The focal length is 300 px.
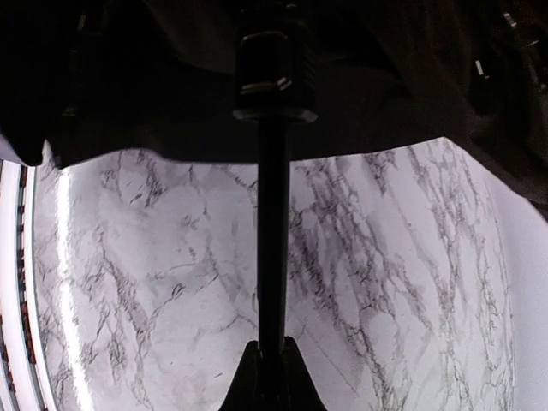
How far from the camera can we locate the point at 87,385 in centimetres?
18.2

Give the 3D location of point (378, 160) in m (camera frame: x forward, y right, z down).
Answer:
(0.368, 0.148, -0.056)

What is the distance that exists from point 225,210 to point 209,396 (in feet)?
0.56

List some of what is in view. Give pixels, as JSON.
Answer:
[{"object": "black collar", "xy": [274, 77]}, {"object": "thin black shaft", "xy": [273, 223]}]

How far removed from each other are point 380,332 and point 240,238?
0.19 metres

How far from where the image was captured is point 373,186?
0.35m

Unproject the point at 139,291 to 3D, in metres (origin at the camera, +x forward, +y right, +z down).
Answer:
(0.224, -0.107, 0.074)

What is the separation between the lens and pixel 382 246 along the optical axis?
0.33 metres

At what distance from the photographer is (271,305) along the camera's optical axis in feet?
0.26

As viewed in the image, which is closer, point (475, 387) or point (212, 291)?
point (212, 291)

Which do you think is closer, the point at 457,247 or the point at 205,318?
the point at 205,318

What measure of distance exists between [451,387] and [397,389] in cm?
12.6

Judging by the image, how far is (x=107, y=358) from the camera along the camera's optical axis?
0.645 ft

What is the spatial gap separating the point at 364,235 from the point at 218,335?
193mm

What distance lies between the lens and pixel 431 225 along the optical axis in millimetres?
376

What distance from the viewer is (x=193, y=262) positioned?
0.817 ft

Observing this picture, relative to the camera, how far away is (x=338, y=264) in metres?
0.30

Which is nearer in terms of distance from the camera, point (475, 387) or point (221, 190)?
point (221, 190)
